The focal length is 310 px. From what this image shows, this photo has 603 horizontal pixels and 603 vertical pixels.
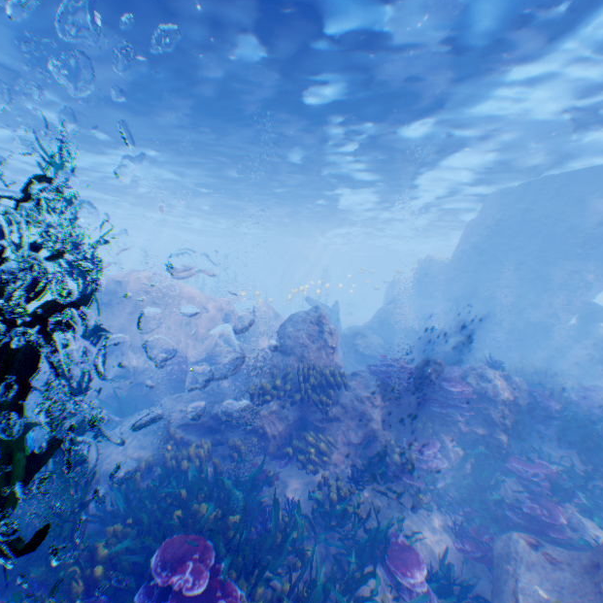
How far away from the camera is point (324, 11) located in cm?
803

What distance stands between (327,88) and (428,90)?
11.8 feet

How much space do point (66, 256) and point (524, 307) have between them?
2345 centimetres

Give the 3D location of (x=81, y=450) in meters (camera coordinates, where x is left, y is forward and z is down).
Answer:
(3.60, 5.06, 2.42)

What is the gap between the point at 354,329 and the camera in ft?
71.7

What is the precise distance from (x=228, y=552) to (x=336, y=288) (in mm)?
54353

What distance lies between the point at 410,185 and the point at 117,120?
1781 cm

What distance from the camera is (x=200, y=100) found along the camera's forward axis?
1247 centimetres

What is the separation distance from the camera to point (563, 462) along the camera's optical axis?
360 inches

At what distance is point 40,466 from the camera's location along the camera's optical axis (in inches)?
64.0

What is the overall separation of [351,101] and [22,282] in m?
13.3

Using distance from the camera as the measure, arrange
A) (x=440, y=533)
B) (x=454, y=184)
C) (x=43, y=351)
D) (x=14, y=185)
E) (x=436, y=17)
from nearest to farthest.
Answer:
(x=43, y=351) → (x=440, y=533) → (x=436, y=17) → (x=454, y=184) → (x=14, y=185)

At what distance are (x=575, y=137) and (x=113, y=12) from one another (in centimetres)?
1814

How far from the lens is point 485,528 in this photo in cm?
747

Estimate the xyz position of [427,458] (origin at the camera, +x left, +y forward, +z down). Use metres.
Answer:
(-3.43, 8.53, 4.26)

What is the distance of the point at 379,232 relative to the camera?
41.2 m

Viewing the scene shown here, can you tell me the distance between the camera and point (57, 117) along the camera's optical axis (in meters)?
14.6

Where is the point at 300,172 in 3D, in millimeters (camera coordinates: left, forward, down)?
(68, 20135, -8432)

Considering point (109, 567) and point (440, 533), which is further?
point (440, 533)

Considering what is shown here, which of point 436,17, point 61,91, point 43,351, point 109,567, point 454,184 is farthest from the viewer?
point 454,184

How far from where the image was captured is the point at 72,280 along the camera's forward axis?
4.57 metres

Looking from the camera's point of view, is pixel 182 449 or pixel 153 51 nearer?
pixel 182 449

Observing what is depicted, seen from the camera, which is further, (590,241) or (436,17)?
(590,241)
